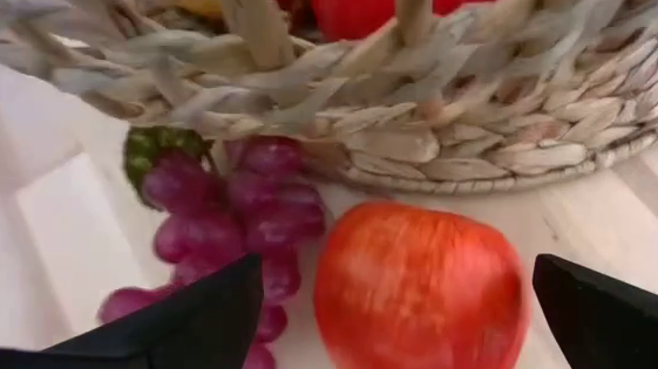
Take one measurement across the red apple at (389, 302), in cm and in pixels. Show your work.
Actual span ≈ 6.5 cm
Opposite edges: (315, 293), (526, 321)
Span in the image = √((526 - 315)² + (321 - 293)²) = 213 px
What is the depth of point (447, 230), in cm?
11.1
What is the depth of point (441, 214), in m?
0.116
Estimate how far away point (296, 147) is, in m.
0.159
